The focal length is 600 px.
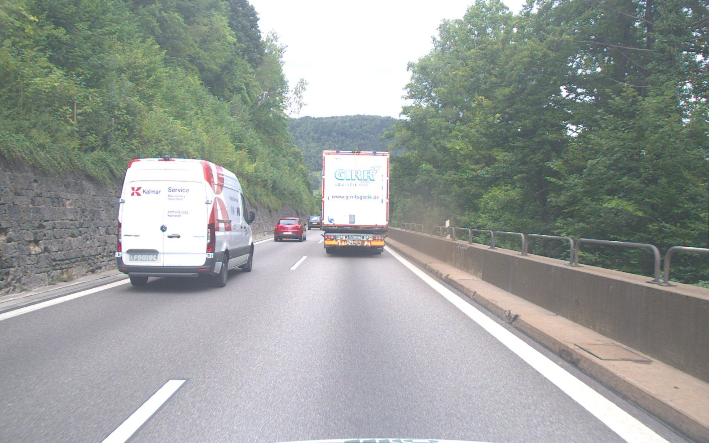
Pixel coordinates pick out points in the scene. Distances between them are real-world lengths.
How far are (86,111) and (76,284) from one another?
682 centimetres

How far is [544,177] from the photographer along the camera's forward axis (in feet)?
83.1

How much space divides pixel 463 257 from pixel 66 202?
10125 mm

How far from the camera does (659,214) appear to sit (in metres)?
17.9

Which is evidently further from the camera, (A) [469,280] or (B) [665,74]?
(B) [665,74]

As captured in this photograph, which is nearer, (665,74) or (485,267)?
(485,267)

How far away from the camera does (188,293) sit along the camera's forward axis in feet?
36.3

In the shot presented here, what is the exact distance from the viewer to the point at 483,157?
143ft

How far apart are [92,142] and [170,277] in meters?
8.08

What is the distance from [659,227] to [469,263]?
5.49 m

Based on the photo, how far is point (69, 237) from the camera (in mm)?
13540

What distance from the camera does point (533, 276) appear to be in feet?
33.2

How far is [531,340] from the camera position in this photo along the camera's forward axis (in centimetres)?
767

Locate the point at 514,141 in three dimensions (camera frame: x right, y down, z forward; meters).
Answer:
(7.35, -3.47, 28.35)

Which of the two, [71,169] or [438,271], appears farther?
[438,271]

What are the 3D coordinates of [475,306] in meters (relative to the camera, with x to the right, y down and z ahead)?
(2.02, 1.49, 10.48)

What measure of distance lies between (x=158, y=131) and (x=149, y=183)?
41.4 feet

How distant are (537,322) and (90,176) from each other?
12.1m

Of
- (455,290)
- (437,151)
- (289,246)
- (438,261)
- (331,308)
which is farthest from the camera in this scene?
(437,151)

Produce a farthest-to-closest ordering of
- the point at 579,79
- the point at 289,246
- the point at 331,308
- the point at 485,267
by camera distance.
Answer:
the point at 289,246 → the point at 579,79 → the point at 485,267 → the point at 331,308

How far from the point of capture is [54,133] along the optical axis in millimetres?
14299

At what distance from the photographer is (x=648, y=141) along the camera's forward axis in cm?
1672

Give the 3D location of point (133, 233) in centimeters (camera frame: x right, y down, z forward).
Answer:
(-407, 26, 1071)
